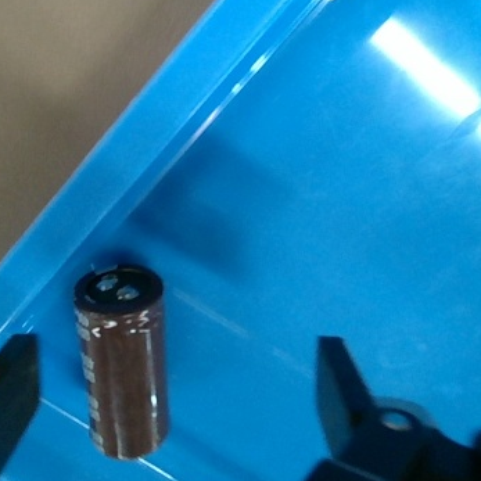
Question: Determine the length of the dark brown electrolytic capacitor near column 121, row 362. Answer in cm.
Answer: approx. 6.7 cm

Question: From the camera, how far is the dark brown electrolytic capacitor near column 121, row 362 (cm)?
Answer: approx. 16.8 cm

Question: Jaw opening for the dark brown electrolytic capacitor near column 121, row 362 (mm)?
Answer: approx. 27 mm

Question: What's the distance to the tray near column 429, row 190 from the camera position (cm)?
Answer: approx. 17.8 cm

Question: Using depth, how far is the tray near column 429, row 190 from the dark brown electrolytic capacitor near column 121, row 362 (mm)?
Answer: approx. 114 mm

